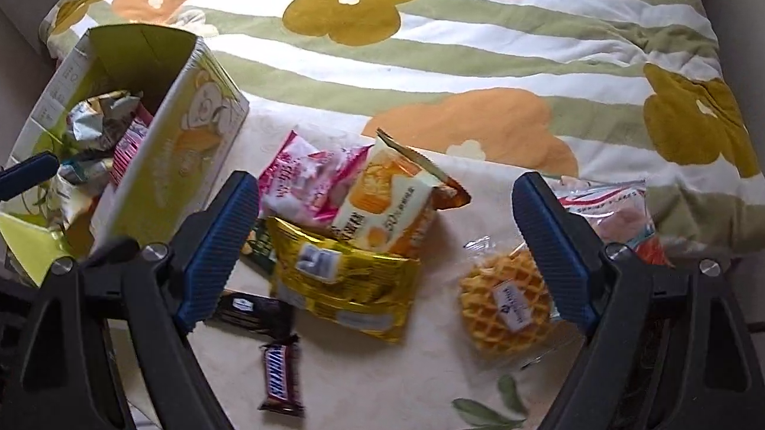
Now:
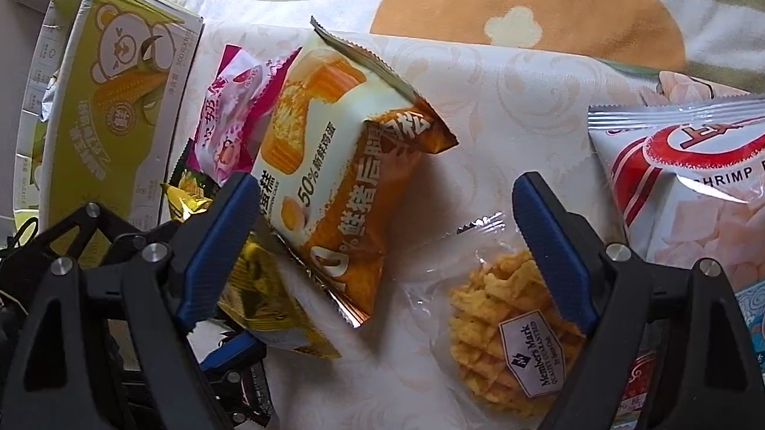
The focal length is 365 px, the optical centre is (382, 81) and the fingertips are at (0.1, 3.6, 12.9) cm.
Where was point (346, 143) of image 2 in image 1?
[421, 197]
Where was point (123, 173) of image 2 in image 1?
[175, 206]
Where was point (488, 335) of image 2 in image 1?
[486, 297]
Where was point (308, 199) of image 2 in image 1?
[392, 226]
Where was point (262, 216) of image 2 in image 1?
[345, 240]
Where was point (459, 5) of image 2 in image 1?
[430, 133]
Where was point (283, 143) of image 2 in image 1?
[372, 196]
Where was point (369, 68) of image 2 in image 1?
[418, 163]
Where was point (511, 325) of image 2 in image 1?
[498, 288]
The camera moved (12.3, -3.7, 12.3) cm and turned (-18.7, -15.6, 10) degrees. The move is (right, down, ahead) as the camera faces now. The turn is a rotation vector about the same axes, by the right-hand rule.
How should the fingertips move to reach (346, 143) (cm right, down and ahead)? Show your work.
Same point in image 1: (421, 197)
Lens distortion: small
With the camera's turn undone = (421, 197) rotated by (18.7, 15.6, -10) degrees = (533, 60)
Disparity in x = 533 − 346 = 187 px
Pixels from centre = 533 − 382 = 151 px
Depth = (focal length × move right − pixels from centre × move ahead) ÷ disparity = (365 × 12.3 − 151 × 12.3) ÷ 187 = (4489.5 − 1857.3) ÷ 187 = 2632.2 ÷ 187 = 14.1 cm
Right of the camera = (x − centre x) × depth ÷ focal length = (346 − 382) × 14.1 ÷ 365 = -1.4 cm
Down from the camera = (y − centre y) × depth ÷ focal length = (143 − 81) × 14.1 ÷ 365 = 2.4 cm
Offset = (right, down, depth) − fingertips = (-1.4, 2.4, 14.1) − (0.1, 3.6, 12.9) = (-1.5, -1.2, 1.2) cm
If I closed now, would that point be between the fingertips? maybe
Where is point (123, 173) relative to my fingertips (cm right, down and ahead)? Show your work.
Same point in image 1: (175, 206)
Lens distortion: too large to triangulate
Depth ≈ 24.3 cm
Right of the camera ≈ -21.9 cm
Down from the camera ≈ 7.8 cm
Offset = (right, down, depth) − fingertips = (-21.9, 7.8, 24.3) − (0.1, 3.6, 12.9) = (-22.0, 4.2, 11.4) cm
If I closed now, would that point be between the fingertips? no
